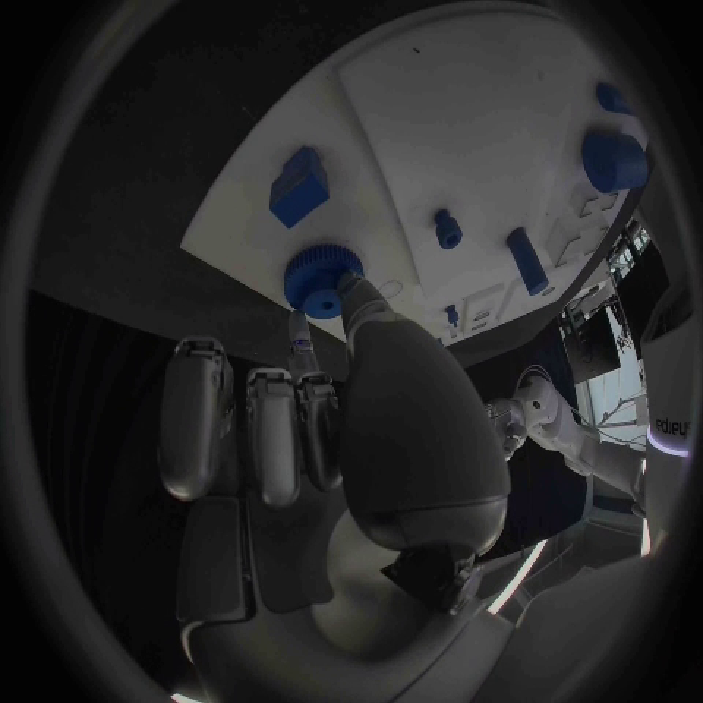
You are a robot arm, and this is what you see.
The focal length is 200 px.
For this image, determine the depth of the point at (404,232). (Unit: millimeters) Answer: 102mm
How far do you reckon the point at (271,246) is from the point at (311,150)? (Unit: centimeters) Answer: 5.7cm
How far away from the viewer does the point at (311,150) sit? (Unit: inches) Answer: 2.7in
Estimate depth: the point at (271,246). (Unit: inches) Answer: 4.4in
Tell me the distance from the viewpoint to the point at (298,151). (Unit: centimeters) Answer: 6.8cm
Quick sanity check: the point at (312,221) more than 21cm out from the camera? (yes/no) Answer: no
